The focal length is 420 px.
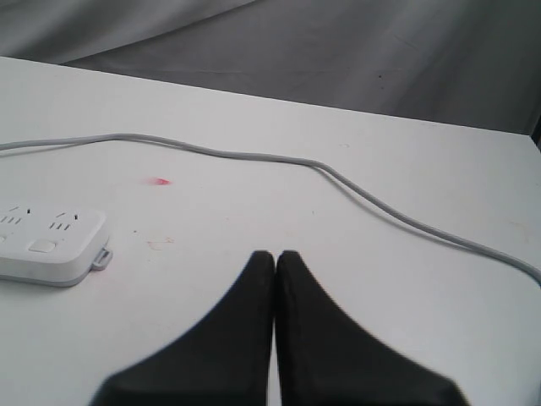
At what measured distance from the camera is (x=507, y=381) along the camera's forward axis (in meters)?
0.303

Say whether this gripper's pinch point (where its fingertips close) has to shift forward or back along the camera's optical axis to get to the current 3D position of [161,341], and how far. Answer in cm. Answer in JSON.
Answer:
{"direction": "forward", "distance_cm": 18.5}

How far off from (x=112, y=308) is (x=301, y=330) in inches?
11.43

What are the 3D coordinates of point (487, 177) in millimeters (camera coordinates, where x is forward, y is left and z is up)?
(548, -284, 12)

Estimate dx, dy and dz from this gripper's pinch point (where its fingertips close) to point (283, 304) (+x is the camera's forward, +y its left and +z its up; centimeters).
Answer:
(-2.7, -0.2, 0.7)

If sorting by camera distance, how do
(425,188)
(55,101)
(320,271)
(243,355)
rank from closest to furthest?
(243,355) → (320,271) → (425,188) → (55,101)

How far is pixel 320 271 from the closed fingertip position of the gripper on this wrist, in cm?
26.6

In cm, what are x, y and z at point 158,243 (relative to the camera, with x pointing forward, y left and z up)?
(39.2, 10.4, -5.3)

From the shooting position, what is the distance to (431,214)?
468 millimetres

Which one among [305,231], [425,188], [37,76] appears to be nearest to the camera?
[305,231]

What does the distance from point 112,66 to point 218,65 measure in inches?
13.49

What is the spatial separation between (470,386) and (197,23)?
44.66 inches

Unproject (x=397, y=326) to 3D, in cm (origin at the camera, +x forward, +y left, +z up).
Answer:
(33.5, -10.3, -11.2)

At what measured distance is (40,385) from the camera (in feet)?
0.890

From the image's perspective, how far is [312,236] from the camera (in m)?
0.419

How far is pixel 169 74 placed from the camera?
1292mm

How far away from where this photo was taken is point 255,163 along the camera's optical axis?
0.526 metres

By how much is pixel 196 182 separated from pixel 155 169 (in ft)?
0.181

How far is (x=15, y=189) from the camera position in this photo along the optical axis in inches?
17.37

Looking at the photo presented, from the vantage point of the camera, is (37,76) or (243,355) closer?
(243,355)

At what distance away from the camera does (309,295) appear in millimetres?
90

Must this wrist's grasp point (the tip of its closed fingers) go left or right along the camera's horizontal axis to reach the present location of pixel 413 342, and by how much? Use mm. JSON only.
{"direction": "right", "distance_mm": 110}

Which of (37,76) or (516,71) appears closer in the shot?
(37,76)

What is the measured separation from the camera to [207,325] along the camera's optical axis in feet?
0.252

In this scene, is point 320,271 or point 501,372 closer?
point 501,372

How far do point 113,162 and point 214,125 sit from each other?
0.161 metres

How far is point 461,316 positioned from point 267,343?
32.9 centimetres
